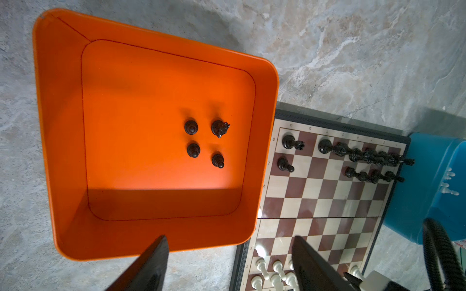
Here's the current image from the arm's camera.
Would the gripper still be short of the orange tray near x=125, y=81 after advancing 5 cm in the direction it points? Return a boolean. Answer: True
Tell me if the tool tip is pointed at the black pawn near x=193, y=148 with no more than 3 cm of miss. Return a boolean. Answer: False
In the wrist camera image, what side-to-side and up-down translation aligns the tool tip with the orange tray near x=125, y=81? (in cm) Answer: Left 10.5 cm / up 7.1 cm
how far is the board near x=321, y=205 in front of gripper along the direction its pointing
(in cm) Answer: 13.5 cm
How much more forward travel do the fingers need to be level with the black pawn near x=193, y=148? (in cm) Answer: 11.4 cm
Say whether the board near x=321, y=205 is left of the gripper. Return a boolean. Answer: False
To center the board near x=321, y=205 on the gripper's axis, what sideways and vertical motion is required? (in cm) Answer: Right 14.9 cm / down 10.6 cm
